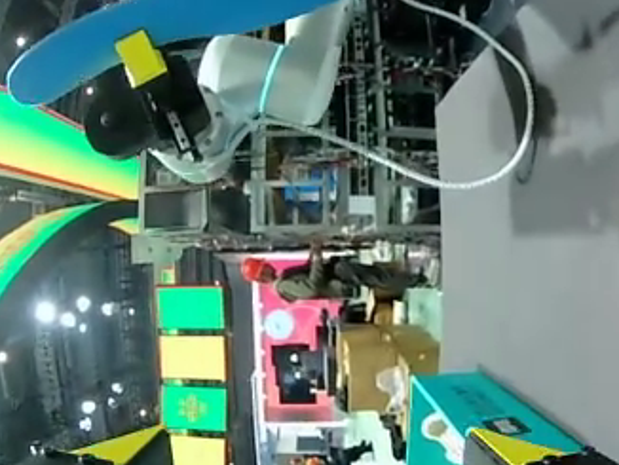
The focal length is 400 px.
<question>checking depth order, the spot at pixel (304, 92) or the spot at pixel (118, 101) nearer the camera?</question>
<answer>The spot at pixel (118, 101)</answer>
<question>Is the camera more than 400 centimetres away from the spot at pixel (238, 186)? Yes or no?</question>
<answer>No</answer>
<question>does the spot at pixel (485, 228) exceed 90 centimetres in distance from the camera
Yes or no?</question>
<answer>No</answer>
